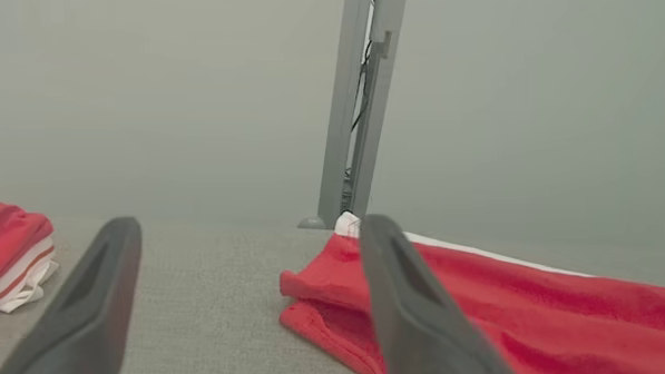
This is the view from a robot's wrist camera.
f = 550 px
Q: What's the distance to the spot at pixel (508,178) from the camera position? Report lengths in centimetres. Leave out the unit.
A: 78.3
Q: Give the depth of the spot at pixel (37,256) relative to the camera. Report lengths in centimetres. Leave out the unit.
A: 32.8
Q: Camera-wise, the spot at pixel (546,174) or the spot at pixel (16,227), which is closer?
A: spot at pixel (16,227)
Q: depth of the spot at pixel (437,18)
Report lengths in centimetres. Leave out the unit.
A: 68.8
